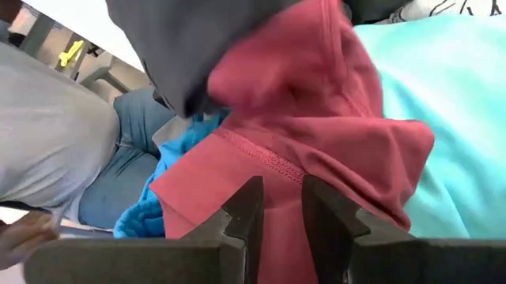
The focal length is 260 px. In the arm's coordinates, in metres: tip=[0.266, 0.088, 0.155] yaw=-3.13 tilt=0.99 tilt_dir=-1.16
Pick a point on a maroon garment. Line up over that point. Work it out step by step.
Maroon garment: pixel (300, 135)
Spot straight below the gripper: (281, 188)
Error right in the picture ≈ 0.011 m
Error up in the picture ≈ 0.023 m
Picture right, in the arm's axes = (cos(yaw), sin(yaw)) = (cos(-3.13), sin(-3.13)) = (-1.000, -0.012)
Picture up, in the arm's axes = (-sin(yaw), cos(yaw)) = (0.012, -1.000)
Move = error right × picture right + error up × picture up = 0.011 × (-1.000, -0.012) + 0.023 × (0.012, -1.000) = (-0.011, -0.023) m
Target = tip + move = (0.266, 0.088) + (-0.011, -0.023) = (0.255, 0.065) m
Distance to move = √((-0.011)² + (-0.023)²) = 0.025 m
Already lined up (within 0.02 m)? 0.025 ≥ 0.02, so no
